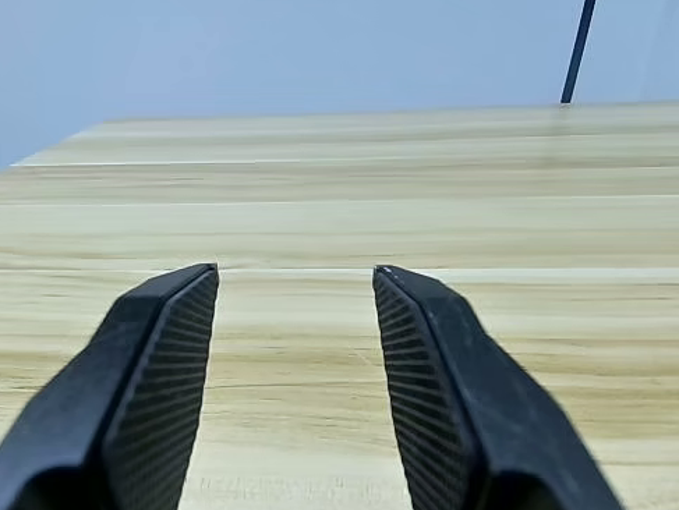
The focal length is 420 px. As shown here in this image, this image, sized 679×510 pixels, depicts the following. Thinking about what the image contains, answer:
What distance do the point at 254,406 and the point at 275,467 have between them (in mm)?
35

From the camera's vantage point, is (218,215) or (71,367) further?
(218,215)

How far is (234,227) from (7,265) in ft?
0.60

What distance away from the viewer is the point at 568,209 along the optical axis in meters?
0.40

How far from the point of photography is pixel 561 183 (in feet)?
1.49

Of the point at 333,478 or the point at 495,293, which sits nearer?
the point at 333,478

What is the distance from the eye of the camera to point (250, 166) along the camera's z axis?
526 millimetres

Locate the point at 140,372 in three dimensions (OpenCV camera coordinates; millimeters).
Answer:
(-29, 17, 59)

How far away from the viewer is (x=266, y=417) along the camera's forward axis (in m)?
0.20

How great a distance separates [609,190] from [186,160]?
0.49 metres

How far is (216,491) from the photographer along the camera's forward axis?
16.8 centimetres

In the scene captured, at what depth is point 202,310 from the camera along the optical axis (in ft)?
0.29

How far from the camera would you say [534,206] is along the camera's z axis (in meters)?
0.41

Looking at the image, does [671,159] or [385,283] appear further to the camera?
[671,159]

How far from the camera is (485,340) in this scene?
0.07m

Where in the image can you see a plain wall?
(276, 11)

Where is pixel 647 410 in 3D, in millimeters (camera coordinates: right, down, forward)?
(141, 72, 206)

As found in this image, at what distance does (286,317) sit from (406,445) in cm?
19.2
